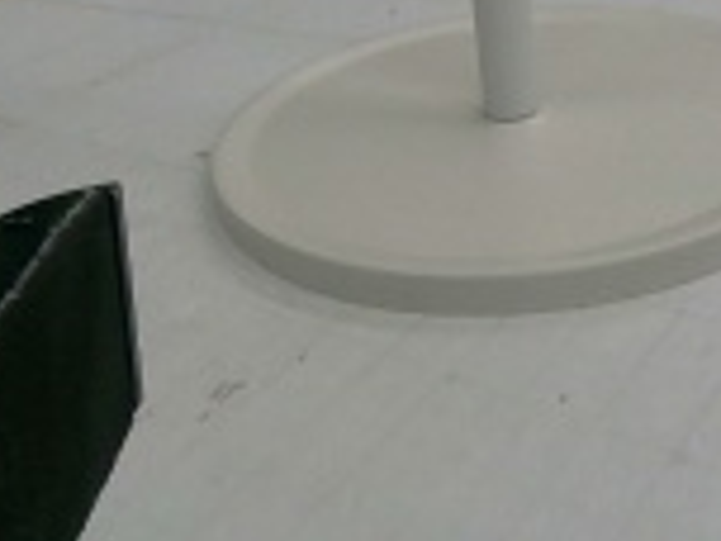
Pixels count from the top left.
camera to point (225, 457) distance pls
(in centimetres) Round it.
about 24 cm

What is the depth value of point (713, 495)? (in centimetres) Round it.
about 21 cm

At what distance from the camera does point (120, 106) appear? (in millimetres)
about 442 mm

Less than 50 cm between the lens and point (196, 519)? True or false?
true

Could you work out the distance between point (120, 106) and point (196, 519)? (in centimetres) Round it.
about 26 cm

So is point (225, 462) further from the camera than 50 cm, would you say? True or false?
false

